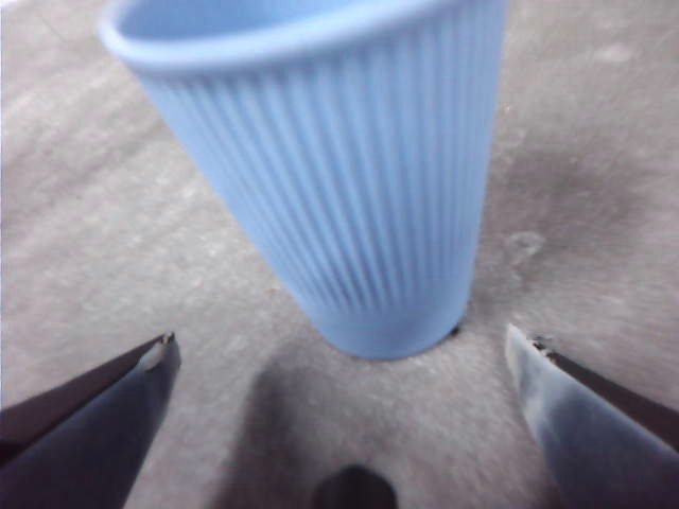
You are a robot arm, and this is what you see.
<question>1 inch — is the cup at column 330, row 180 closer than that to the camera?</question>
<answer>No</answer>
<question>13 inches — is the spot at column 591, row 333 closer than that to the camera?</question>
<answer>Yes</answer>
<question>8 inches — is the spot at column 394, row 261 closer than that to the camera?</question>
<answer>Yes</answer>
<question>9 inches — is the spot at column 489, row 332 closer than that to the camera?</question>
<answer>Yes</answer>
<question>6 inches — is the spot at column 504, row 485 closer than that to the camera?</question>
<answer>Yes</answer>
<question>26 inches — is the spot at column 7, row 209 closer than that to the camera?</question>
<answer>Yes</answer>
